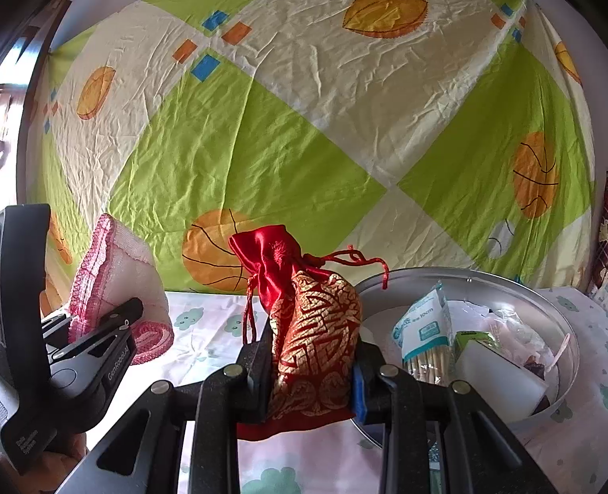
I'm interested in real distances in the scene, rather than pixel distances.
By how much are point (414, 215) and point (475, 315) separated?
0.175 metres

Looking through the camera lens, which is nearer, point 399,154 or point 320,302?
point 320,302

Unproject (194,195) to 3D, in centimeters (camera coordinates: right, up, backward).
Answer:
(-16.3, 7.8, -33.3)

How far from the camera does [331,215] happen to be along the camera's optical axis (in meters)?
0.338

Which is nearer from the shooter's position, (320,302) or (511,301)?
(320,302)

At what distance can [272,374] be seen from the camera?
0.079 metres

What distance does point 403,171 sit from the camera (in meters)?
0.307

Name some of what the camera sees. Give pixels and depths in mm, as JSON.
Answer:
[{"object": "white block", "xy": [496, 380], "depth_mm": 114}, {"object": "round tin", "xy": [505, 281], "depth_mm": 250}]

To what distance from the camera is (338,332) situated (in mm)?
87

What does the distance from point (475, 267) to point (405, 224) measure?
156 millimetres

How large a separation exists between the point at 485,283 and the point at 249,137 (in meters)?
0.391

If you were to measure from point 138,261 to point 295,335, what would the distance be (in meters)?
0.174

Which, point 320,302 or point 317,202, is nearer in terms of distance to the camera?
point 320,302

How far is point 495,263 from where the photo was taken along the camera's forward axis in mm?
333

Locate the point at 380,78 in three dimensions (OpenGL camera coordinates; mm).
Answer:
(102, 231, -264)

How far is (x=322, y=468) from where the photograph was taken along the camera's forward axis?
12.3cm

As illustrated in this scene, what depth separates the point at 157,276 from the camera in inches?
8.16

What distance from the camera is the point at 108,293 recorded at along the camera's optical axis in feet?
0.458
